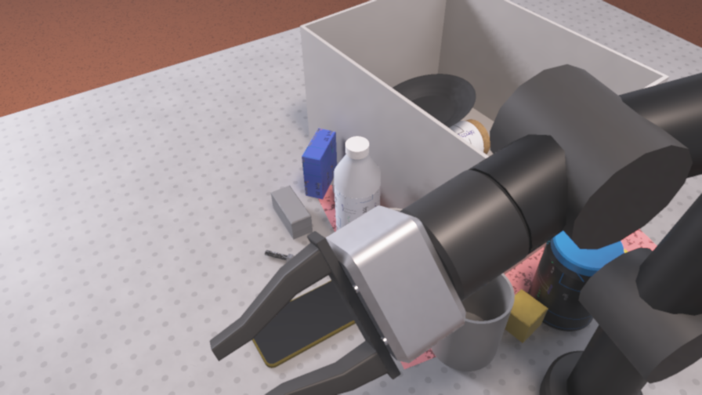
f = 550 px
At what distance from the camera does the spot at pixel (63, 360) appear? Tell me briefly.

0.667m, roughly.

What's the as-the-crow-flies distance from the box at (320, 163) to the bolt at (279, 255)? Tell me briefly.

Estimated: 0.147m.

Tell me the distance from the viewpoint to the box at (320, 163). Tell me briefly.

Roughly 0.800m.

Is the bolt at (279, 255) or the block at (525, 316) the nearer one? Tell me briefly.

Should be the block.

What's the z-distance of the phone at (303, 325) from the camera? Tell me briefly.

It's roughly 0.687m from the lens.

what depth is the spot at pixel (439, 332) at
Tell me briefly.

Depth: 0.293m.

